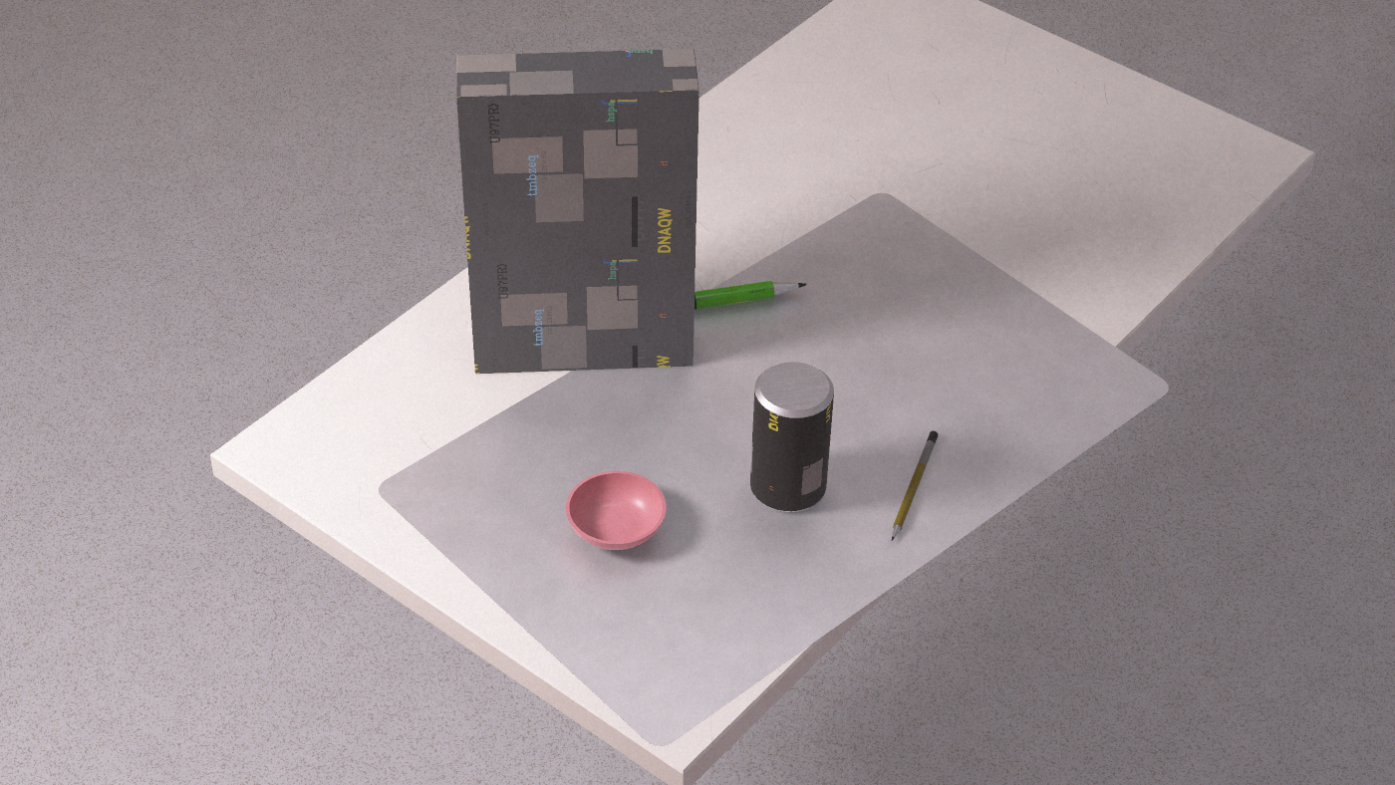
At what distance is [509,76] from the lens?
6.310ft

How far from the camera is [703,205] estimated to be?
90.50 inches

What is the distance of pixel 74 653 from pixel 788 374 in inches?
47.33

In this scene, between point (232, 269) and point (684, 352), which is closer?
point (684, 352)

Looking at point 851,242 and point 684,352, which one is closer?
point 684,352

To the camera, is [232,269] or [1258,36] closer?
[232,269]

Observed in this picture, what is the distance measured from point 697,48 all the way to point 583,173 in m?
1.739

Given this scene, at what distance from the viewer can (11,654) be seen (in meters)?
2.771

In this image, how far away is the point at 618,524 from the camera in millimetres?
1986

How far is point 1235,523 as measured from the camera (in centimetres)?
295.7

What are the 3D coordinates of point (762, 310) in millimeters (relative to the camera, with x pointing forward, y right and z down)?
(2190, 61, -77)

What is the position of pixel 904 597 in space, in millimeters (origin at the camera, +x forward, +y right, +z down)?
(2859, 253, 250)

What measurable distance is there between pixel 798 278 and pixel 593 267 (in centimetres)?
26.1

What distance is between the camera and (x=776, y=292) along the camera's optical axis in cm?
219.4

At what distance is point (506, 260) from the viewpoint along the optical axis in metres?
2.029

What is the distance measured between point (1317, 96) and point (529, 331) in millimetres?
1921

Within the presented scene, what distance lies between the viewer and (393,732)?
2697 millimetres
